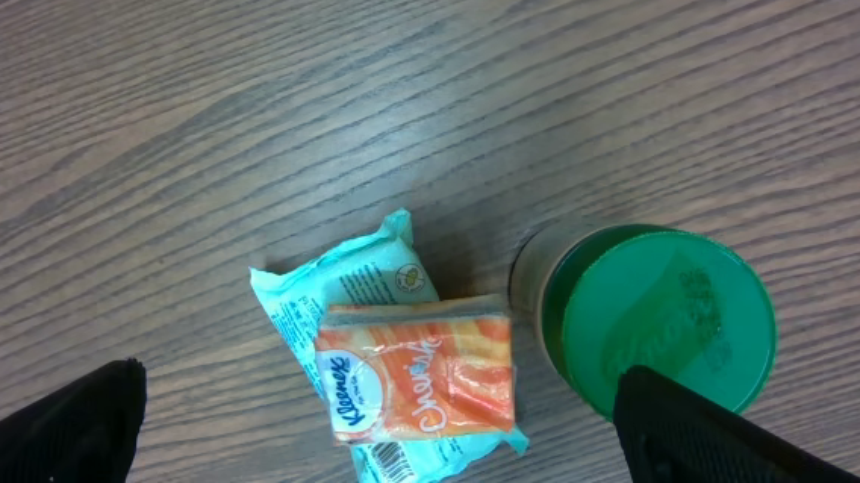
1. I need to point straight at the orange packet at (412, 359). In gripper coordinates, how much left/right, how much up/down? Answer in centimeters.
1.0 cm to the right, 5.2 cm down
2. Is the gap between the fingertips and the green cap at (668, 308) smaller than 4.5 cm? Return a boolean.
False
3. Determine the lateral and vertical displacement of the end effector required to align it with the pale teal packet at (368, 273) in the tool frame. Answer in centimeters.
0.7 cm to the left, 3.9 cm down
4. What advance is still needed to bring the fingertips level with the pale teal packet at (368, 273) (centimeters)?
10.5 cm
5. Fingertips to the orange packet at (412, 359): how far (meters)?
0.085 m
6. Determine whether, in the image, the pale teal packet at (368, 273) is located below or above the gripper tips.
Above
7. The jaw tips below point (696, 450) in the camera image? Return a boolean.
False
